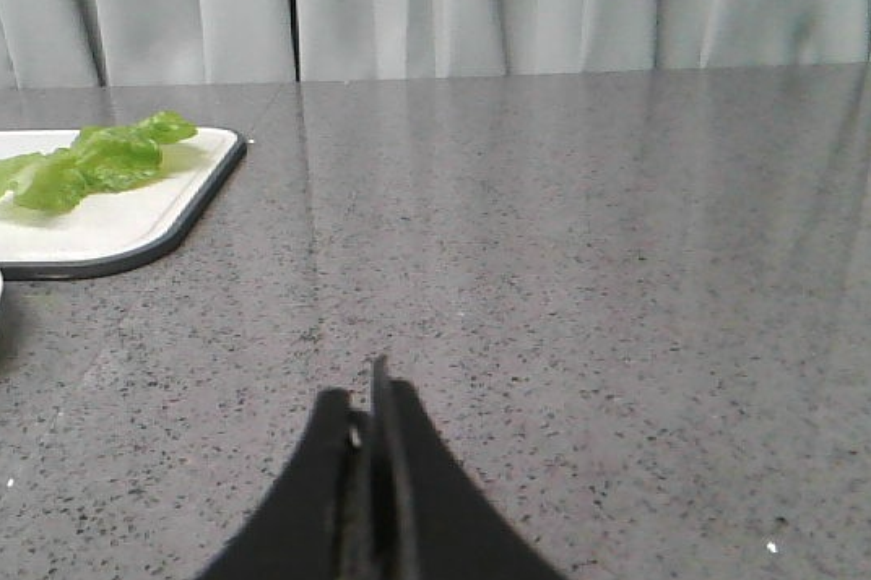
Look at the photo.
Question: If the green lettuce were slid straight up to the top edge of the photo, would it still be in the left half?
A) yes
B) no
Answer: A

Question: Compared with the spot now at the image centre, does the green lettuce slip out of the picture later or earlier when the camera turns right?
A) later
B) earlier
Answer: B

